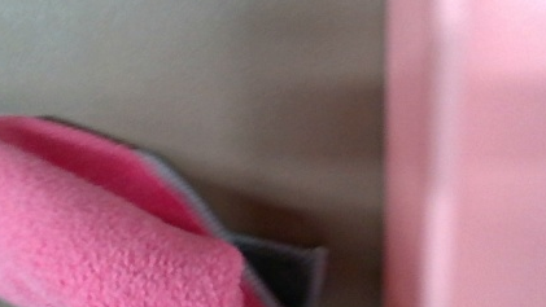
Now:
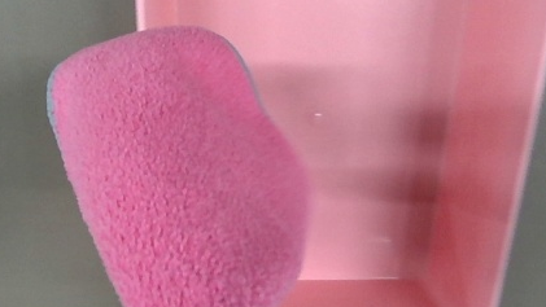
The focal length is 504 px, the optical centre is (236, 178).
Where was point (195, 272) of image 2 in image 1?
moved
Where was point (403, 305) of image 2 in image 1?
out of view
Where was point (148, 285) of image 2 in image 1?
moved
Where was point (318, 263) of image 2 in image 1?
out of view
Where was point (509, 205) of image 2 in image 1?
out of view
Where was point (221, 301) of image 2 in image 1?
moved
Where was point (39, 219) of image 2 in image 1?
out of view
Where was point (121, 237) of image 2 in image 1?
moved
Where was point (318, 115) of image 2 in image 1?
out of view
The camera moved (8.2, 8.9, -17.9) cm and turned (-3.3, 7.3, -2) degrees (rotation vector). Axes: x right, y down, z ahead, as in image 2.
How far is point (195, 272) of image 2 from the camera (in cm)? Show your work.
Match in image 1: it moved, so can't triangulate
Depth by eye ≈ 12.5 cm
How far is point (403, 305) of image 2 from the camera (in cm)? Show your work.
Match in image 1: out of view, so can't triangulate
Depth by eye ≈ 42.0 cm
